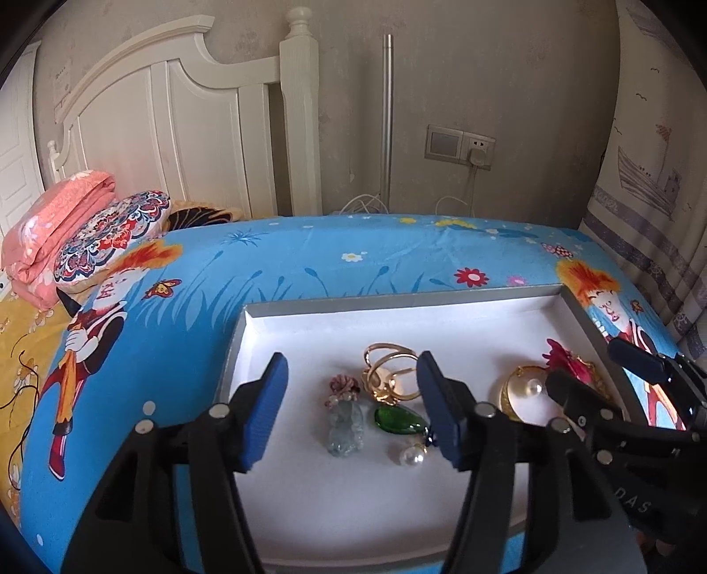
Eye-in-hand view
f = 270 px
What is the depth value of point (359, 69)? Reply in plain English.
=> From where the picture was taken, point (359, 69) is about 0.486 m away.
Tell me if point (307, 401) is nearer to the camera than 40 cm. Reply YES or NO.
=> YES
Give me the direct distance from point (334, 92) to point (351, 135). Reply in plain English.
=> The segment joining point (334, 92) and point (351, 135) has a length of 0.125 m.
